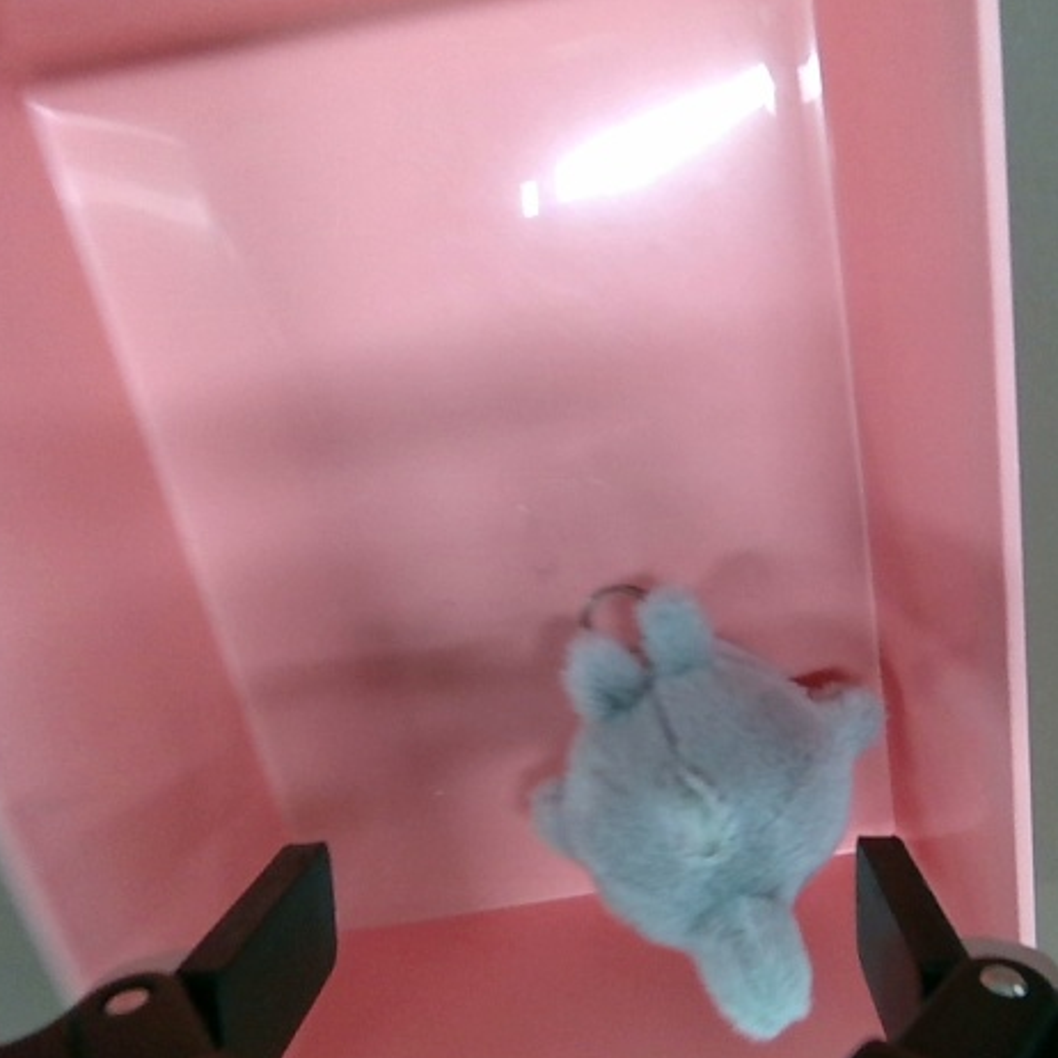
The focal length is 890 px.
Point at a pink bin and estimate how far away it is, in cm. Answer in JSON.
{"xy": [369, 317], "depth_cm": 26.4}
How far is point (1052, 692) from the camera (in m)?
0.310
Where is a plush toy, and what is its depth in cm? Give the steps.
Location: (701, 802)
Edge pixels: (565, 776), (834, 844)
Span in pixels = √((834 - 565)² + (844 - 776)²) = 277 px
True span ≈ 8.1 cm
Distance from the camera = focal length · true span / span in pixels = 890 · 8.1 / 277 = 26.0 cm
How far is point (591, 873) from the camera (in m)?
0.265
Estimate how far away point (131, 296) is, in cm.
26.1
